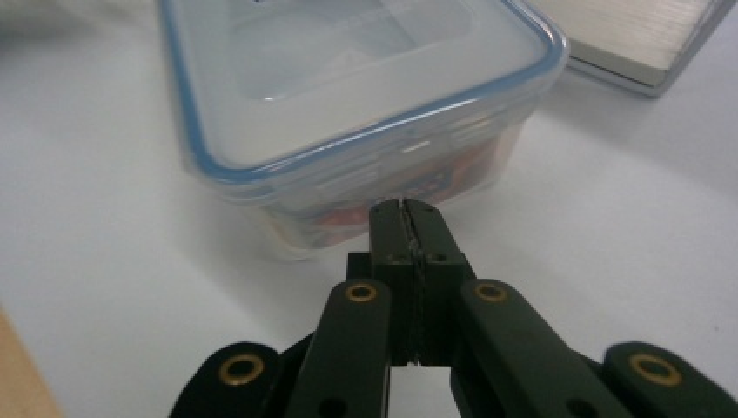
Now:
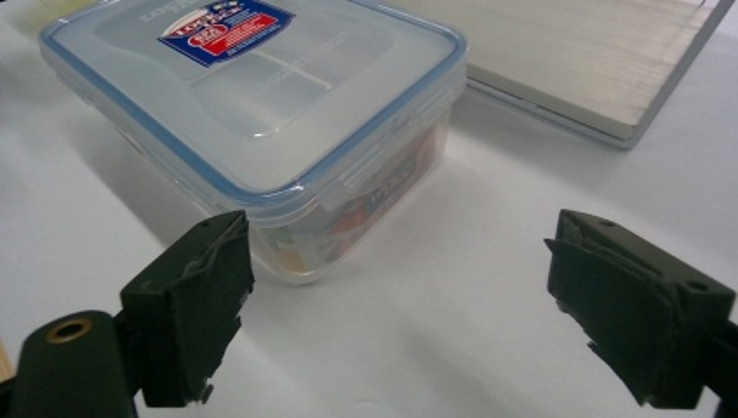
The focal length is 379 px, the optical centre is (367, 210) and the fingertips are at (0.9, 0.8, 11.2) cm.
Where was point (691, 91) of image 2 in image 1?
[729, 30]
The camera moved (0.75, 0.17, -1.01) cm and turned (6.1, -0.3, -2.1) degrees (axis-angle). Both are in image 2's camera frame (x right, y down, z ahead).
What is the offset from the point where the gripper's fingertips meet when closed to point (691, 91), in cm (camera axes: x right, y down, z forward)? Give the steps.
Same point in image 1: (729, 30)
Lens distortion: small, but the parallax is too slight for a reliable depth
Estimated depth ≈ 22.8 cm
Right of the camera ≈ 19.7 cm
Down from the camera ≈ -7.2 cm
Offset = (right, down, depth) - fingertips = (19.7, -7.2, 22.8) - (0.9, 0.8, 11.2) = (18.8, -8.0, 11.6) cm
Between the fingers? no
